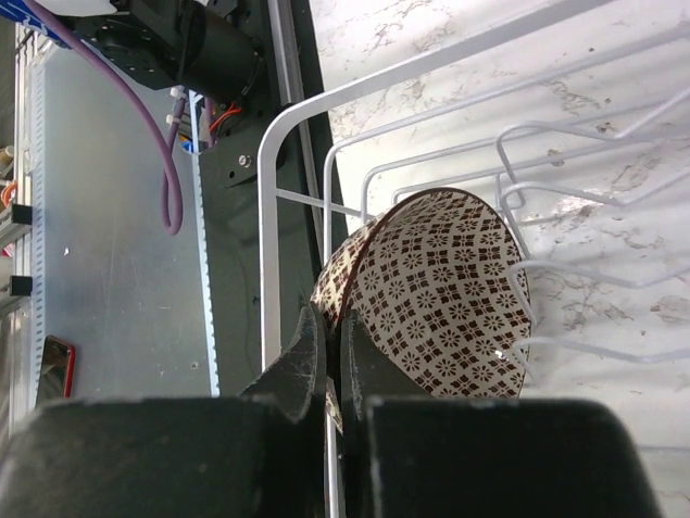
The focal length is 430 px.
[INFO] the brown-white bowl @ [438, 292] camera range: 20.3 centimetres
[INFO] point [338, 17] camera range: 32.8 centimetres
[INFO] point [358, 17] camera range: 31.7 centimetres
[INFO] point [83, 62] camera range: 57.9 centimetres
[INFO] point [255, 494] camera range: 3.1 centimetres
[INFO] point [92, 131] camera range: 54.4 centimetres
